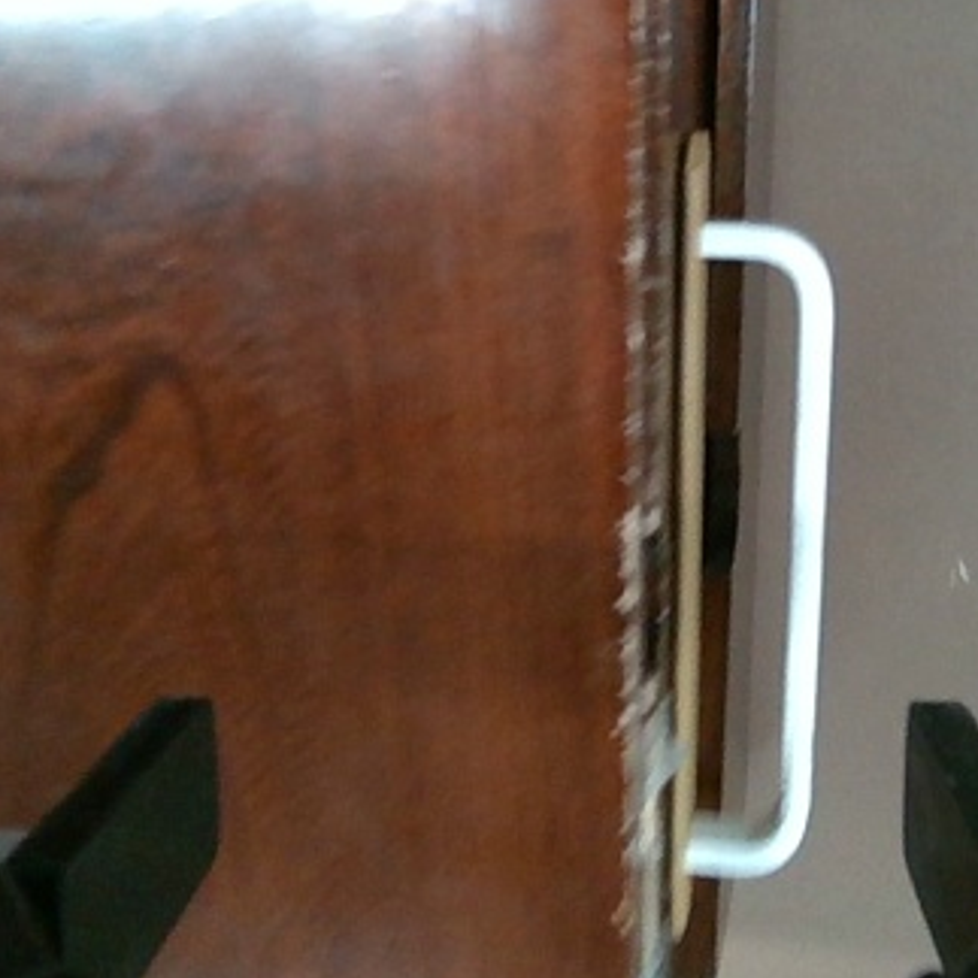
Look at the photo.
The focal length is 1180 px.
**Question:** Which way should I jog the tool to line it up with the handle at 728,849, left or right?
**Answer:** right

**Question:** Along the gripper's forward direction, how far do the fingertips have left to the handle at 728,849?
**Answer:** 12.5 centimeters

**Question:** In the gripper's camera frame: up or down to point at the handle at 728,849?
**Answer:** down

